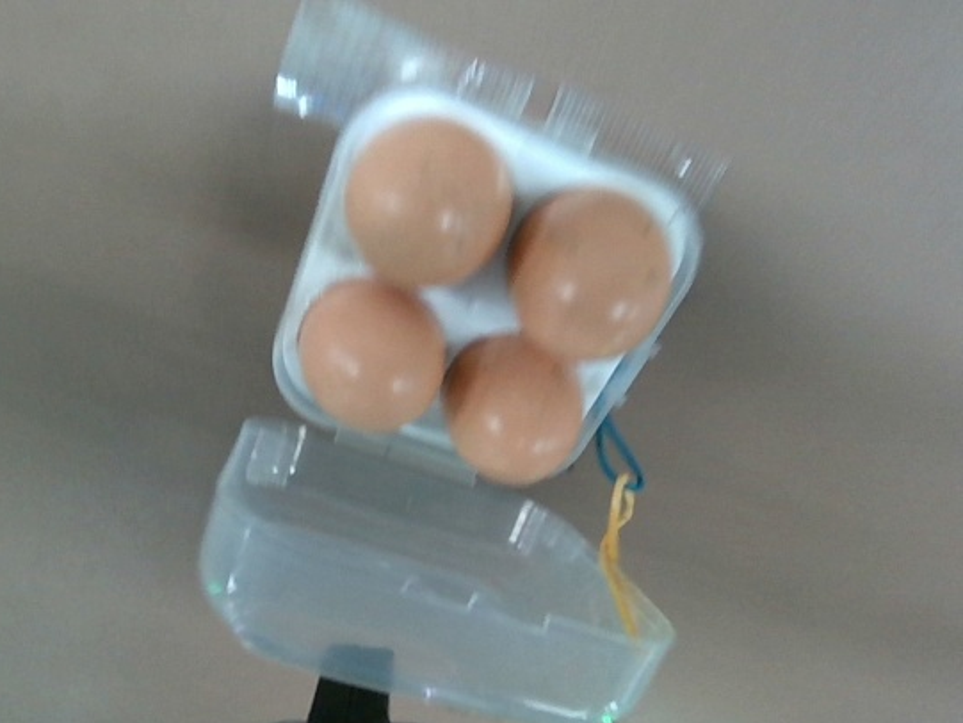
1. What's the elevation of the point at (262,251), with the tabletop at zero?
0.0 cm
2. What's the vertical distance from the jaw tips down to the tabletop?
11.5 cm
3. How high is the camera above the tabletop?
21.3 cm
